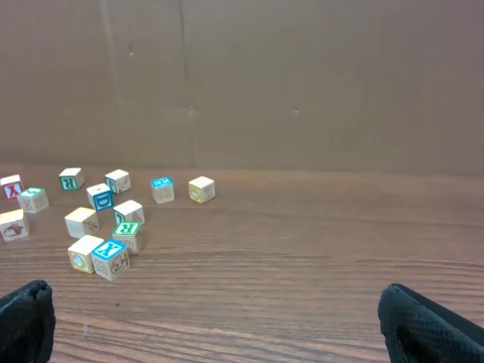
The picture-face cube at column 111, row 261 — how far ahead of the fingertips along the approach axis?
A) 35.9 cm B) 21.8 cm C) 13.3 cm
B)
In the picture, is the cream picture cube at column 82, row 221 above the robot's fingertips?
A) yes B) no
A)
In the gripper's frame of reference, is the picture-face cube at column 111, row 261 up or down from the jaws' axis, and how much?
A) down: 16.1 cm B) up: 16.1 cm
A)
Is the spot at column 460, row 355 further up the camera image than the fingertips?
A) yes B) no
B)
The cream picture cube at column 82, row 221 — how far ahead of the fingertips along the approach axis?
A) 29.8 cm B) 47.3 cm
A)
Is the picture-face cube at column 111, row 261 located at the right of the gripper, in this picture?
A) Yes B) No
B)
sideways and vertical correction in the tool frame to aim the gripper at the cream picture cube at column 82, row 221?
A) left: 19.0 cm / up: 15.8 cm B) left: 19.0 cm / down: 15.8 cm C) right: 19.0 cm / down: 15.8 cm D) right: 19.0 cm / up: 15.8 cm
B)
